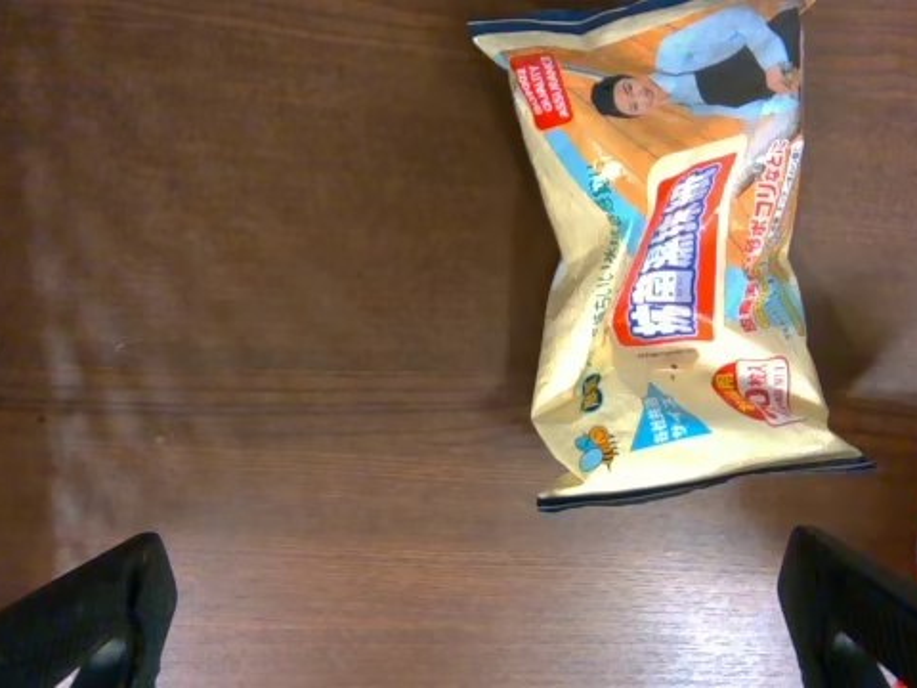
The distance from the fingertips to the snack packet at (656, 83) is 19.4 centimeters.
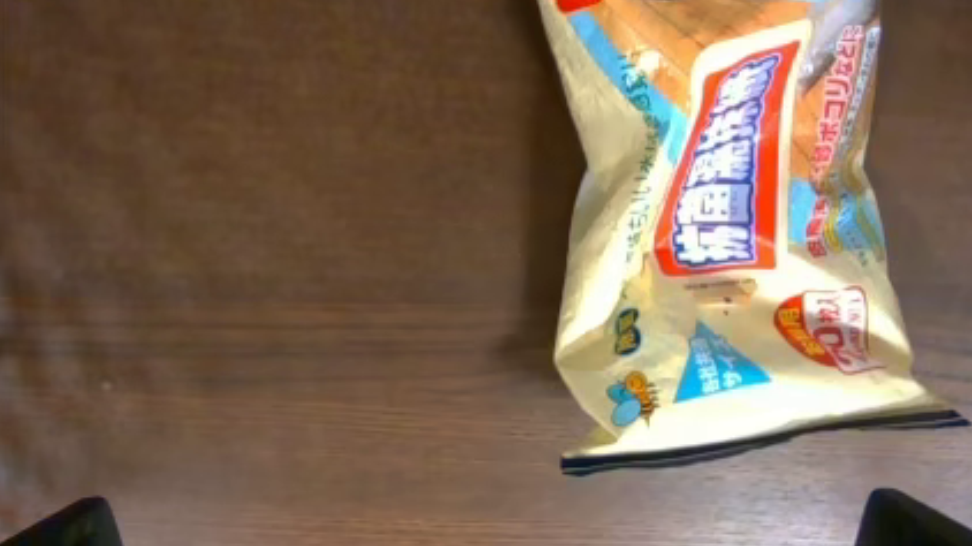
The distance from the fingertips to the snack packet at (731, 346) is 18.1 centimeters.
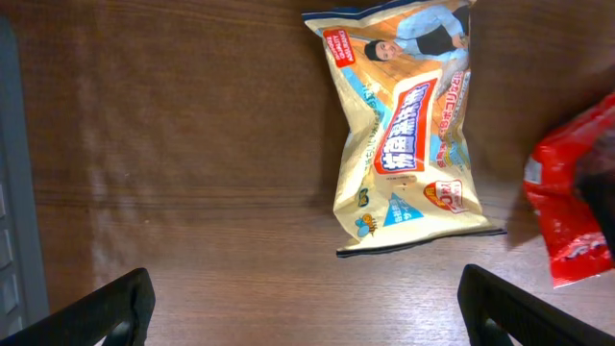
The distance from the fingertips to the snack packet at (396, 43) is 19.4 centimeters.
